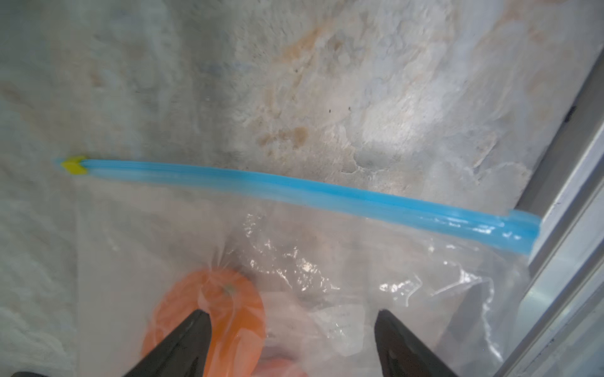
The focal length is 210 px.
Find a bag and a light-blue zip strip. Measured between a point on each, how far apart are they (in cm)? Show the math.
Bag: pixel (290, 255), depth ≈ 16.1 cm
Light-blue zip strip: pixel (393, 207), depth ≈ 13.6 cm
Gap in the image plane ≈ 7.6 cm
Depth gap = 16.1 - 13.6 = 2.5 cm
Straight-line distance = sqrt(gap in the image plane^2 + depth gap^2) = sqrt(7.6^2 + 2.5^2) = 8.0 cm
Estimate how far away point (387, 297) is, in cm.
16.9
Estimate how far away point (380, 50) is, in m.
0.104
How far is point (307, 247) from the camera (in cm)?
15.7
